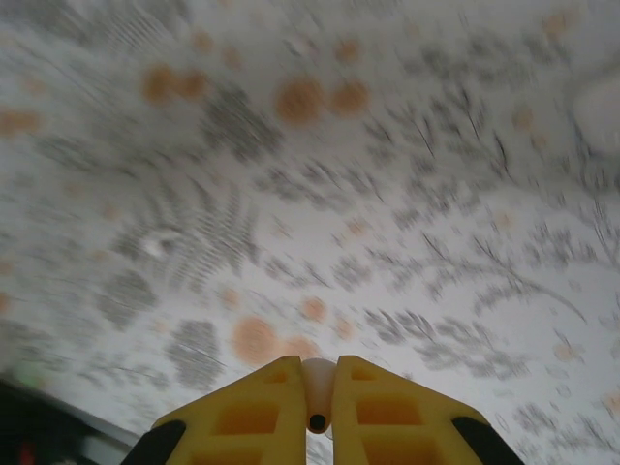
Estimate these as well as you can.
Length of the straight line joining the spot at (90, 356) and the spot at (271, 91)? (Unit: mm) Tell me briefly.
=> Close to 304 millimetres.
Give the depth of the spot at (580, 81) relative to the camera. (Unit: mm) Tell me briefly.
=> Around 234 millimetres.
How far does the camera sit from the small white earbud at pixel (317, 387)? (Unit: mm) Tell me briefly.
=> 80 millimetres from the camera.
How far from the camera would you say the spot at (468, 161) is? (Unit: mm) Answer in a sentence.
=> I'd say 255 millimetres.
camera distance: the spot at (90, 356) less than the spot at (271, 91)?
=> no
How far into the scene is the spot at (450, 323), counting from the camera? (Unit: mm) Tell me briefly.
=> Depth: 254 millimetres.
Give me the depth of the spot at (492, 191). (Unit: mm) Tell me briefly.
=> About 249 millimetres from the camera.
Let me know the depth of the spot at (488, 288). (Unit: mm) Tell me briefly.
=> About 247 millimetres.
